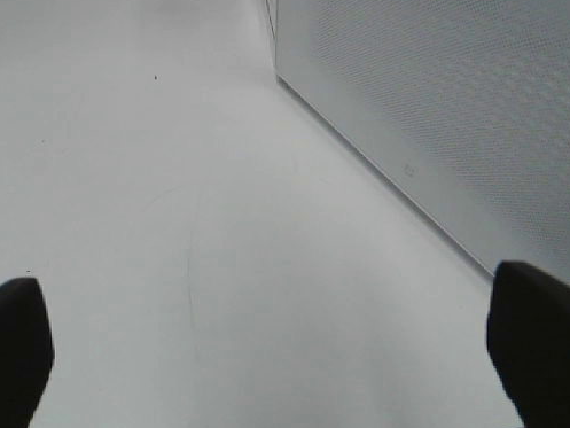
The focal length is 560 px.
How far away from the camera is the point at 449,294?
40.5 cm

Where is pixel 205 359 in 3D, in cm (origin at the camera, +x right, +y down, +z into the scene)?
(-5.2, 9.5, 37.0)

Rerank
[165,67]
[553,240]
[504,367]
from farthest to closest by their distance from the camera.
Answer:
[165,67] > [553,240] > [504,367]

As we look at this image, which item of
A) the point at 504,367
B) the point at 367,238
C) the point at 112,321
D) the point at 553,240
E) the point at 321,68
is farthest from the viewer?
the point at 321,68

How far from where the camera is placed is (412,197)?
0.450m

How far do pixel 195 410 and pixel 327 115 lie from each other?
0.276 meters

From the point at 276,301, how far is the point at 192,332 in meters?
0.062

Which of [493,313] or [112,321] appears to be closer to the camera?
[493,313]

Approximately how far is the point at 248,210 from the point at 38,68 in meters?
0.279

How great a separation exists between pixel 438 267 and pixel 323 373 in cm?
12.0

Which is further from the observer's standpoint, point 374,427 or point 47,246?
point 47,246

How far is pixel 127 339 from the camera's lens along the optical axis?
37.8 cm

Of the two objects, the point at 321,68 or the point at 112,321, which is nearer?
the point at 112,321

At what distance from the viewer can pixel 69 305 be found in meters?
0.393

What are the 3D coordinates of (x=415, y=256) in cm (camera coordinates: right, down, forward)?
(9.7, 3.2, 42.5)

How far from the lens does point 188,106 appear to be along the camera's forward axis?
0.527m

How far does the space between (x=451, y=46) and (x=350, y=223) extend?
15.4 centimetres

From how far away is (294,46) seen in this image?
0.504 metres

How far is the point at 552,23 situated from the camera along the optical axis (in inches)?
11.23

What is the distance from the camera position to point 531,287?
0.107 metres

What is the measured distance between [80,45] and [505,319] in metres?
0.567

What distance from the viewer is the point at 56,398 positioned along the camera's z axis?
35.2 centimetres

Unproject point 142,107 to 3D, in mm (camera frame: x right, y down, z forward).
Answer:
(-133, -100, 525)
